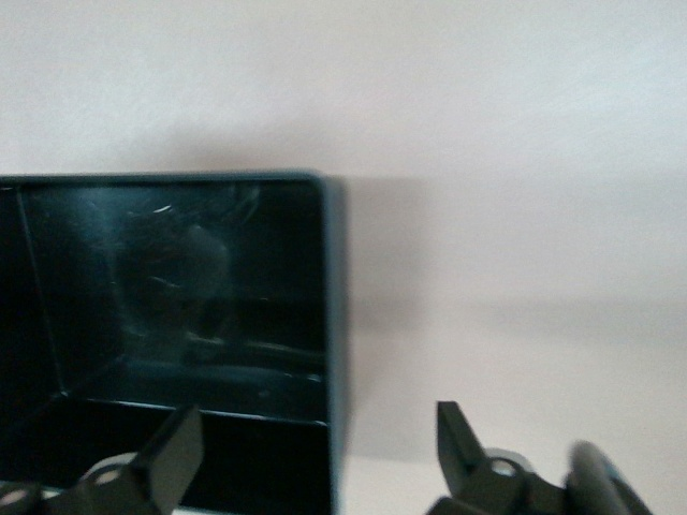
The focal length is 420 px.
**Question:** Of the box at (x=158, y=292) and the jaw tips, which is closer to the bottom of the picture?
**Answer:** The jaw tips.

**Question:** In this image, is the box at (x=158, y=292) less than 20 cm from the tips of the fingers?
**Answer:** Nope.

